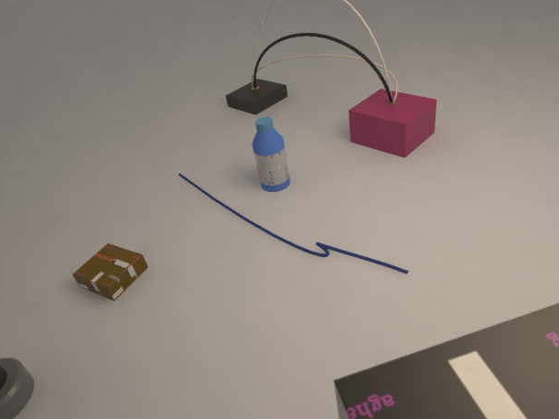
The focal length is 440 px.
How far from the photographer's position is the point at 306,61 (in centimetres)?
133.0

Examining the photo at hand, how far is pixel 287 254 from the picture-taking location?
2.196 ft

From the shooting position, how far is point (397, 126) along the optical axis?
800 mm

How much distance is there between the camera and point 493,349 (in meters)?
0.201

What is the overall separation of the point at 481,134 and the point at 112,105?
3.284 ft

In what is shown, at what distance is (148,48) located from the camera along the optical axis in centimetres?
172.5

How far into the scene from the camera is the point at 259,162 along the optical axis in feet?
2.547

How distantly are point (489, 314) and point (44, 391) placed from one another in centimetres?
55.5

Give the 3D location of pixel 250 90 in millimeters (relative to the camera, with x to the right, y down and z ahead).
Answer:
(-75, -310, 1126)

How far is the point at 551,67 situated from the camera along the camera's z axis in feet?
3.421

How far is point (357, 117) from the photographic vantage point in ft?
2.809

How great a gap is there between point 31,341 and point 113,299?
0.118 metres

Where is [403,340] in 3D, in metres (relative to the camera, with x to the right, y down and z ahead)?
(0.148, 0.156, 0.522)
